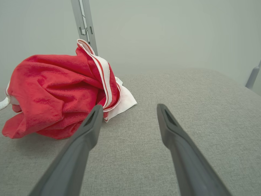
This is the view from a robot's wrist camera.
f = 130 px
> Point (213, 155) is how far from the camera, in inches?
8.5in
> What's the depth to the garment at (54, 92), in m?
0.202m
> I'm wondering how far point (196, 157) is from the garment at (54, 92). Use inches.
8.1in
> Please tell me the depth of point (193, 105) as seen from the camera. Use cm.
31.1cm
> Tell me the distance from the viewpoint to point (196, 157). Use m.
0.065m
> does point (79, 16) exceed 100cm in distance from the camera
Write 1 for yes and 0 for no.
0
